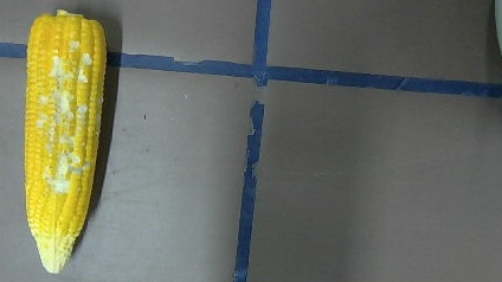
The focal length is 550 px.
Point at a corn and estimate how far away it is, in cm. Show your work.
Position in the image: (69, 139)
Edges: (54, 273), (69, 13)
Apparent span = √((69 − 54)² + (273 − 13)²) = 260 px
True span ≈ 18.2 cm
Distance from the camera = focal length × true span ÷ apparent span = 550 × 18.2 ÷ 260 = 38.5 cm
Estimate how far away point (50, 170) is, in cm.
36.3
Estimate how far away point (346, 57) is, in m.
0.39
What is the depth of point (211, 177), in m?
0.41
